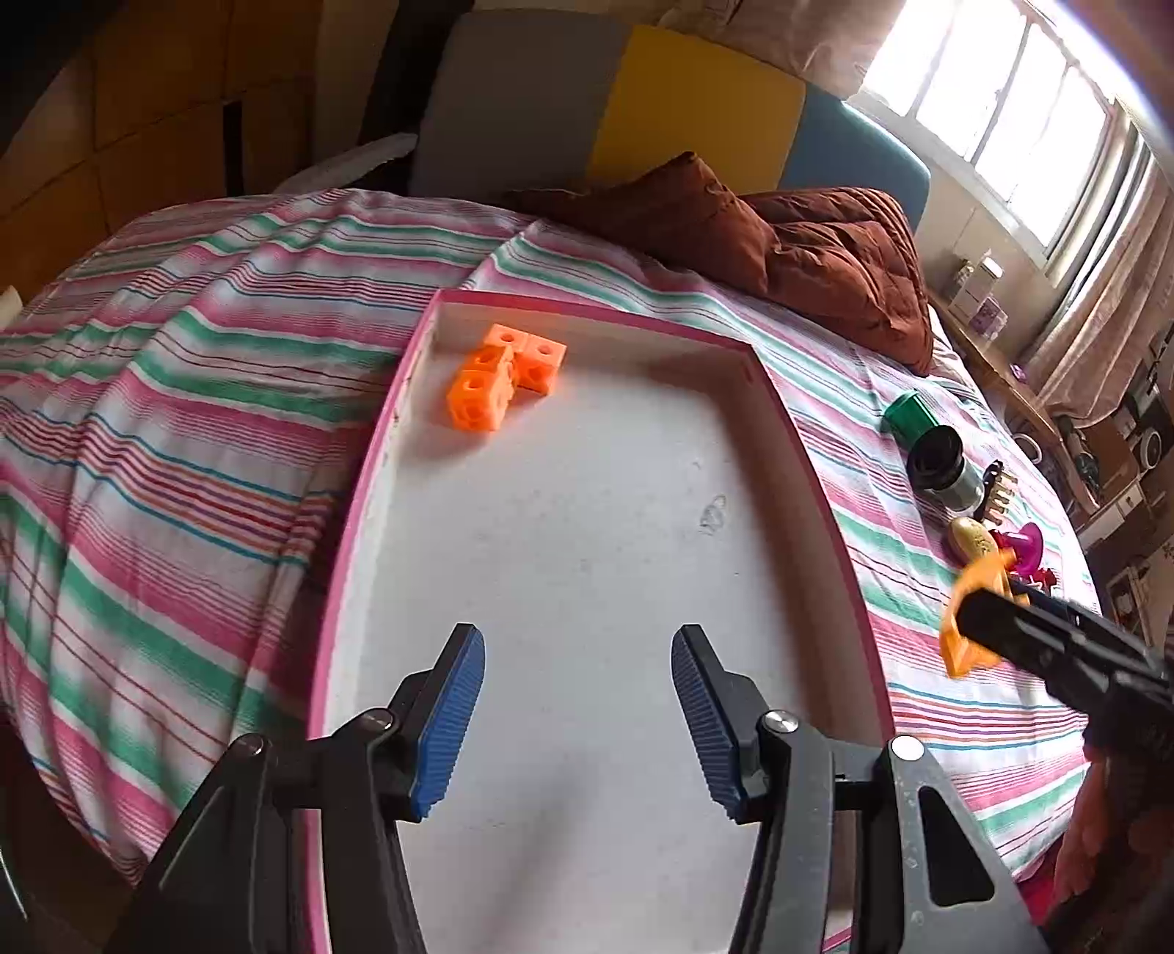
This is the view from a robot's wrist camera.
[request] How wide does the orange studded block @ [540, 359] measure?
[reply] About 0.9 inches.
[request] The brown quilt @ [833, 256] and the orange studded block @ [540, 359]: which of them is farther from the lens?
[reply] The brown quilt.
[request] How much distance separates the camera from the pink-rimmed box @ [629, 505]?
[reply] About 7.6 inches.
